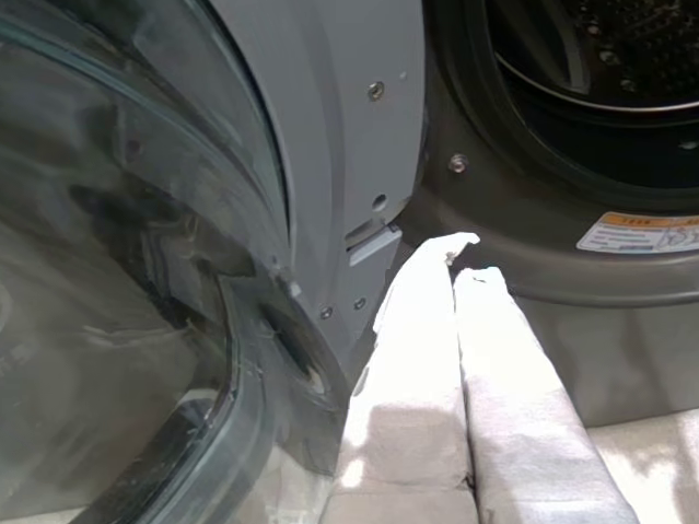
How far apart are the spot at pixel (x=610, y=385) and the spot at pixel (x=647, y=397) in real space, point to point, in centimetres?
=> Roughly 7.2 centimeters.
Now find how far the spot at pixel (x=476, y=155) is from the spot at pixel (x=643, y=235). Give it in centimetres.
=> Roughly 16.5 centimeters.
Determine whether the spot at pixel (x=476, y=155) is positioned farther from the camera than the spot at pixel (x=671, y=439). Write 1 for yes and 0 for no.
=> 0
In this picture, how far from the camera is the spot at pixel (x=643, y=235), in centimetres?
=> Roughly 51.2 centimeters.
Report the depth value at the spot at pixel (x=540, y=173). Give it in centimetres.
=> Roughly 44.8 centimeters.
Which is nearer in depth, the spot at pixel (x=324, y=73) or the spot at pixel (x=647, y=397)?
=> The spot at pixel (x=324, y=73).
